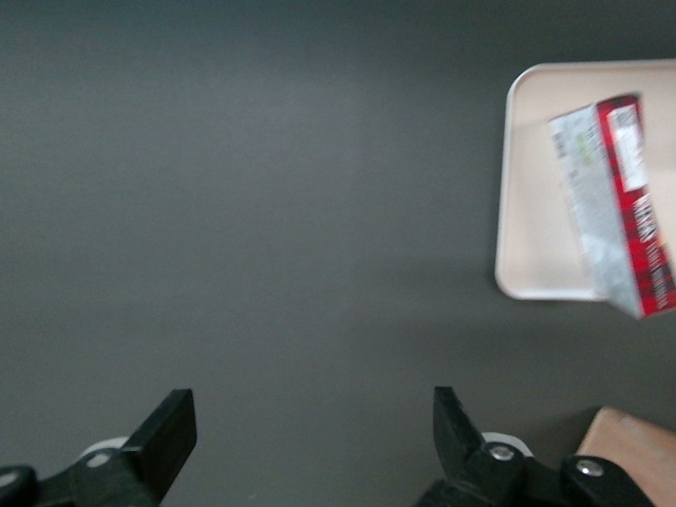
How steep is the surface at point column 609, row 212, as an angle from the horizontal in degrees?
84
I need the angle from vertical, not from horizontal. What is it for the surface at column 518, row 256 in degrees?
90
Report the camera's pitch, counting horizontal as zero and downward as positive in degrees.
78
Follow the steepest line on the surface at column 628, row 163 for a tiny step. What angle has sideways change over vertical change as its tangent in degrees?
70
